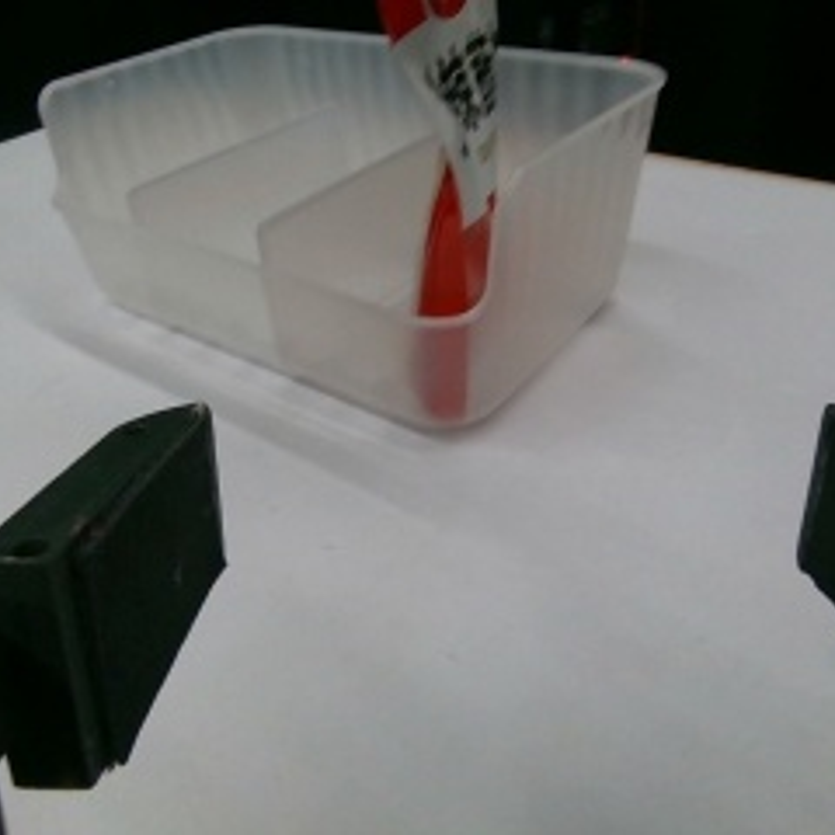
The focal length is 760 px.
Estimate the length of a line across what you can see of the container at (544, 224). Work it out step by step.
Actual size ~ 25.2 cm
Edge pixels: (97, 68), (615, 280)
Size in the image = sqrt((615 - 97)**2 + (280 - 68)**2) = 560 px
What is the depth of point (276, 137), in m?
0.356
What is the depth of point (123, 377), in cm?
31.0
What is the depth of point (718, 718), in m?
0.185
